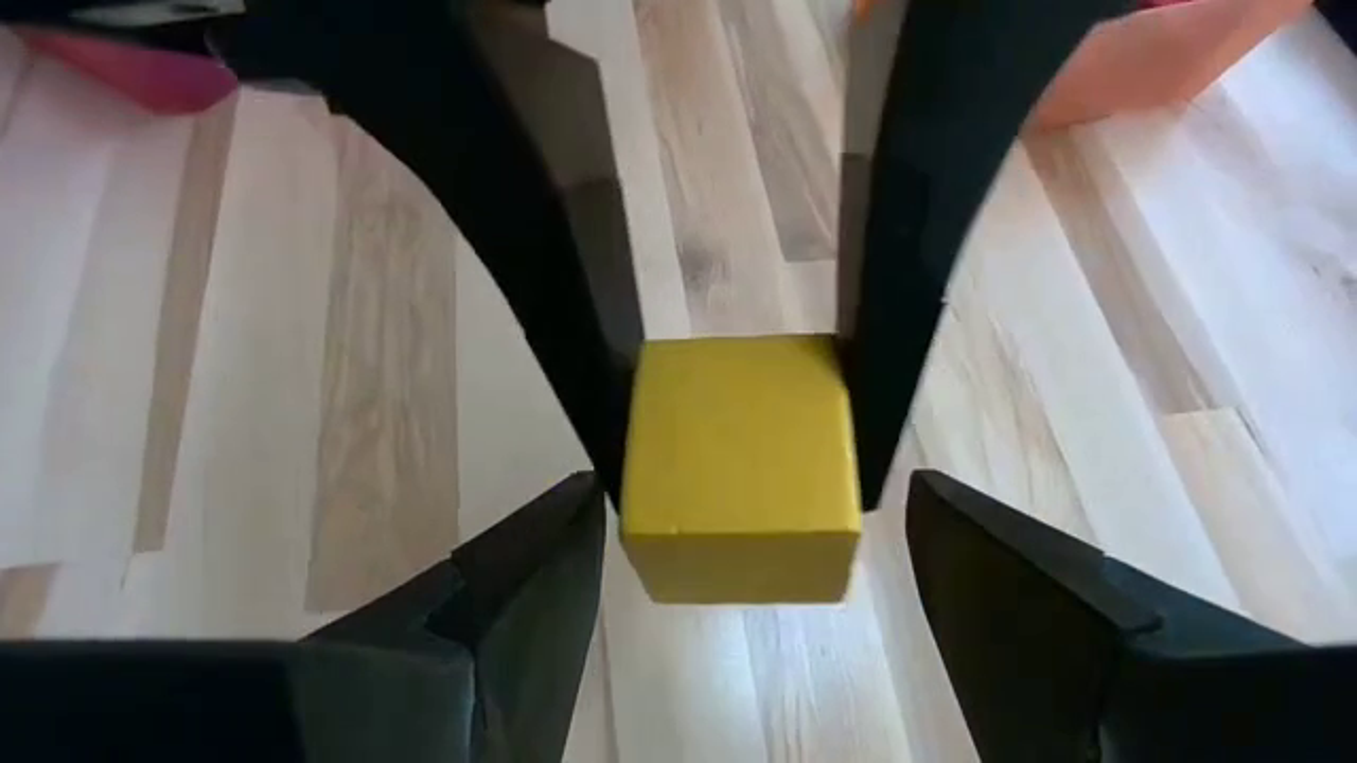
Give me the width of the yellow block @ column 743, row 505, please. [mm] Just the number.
29

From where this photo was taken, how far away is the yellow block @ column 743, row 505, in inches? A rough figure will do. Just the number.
3

